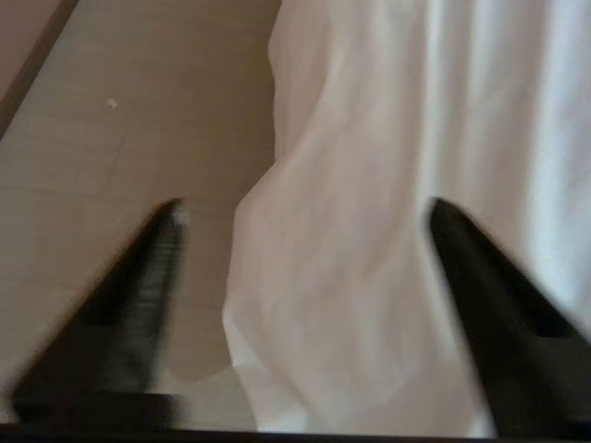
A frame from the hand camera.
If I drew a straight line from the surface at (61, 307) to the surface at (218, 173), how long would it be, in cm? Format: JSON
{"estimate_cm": 41.1}
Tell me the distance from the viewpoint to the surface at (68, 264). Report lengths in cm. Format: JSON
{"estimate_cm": 73.6}
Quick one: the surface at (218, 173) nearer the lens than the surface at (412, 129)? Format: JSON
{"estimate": false}
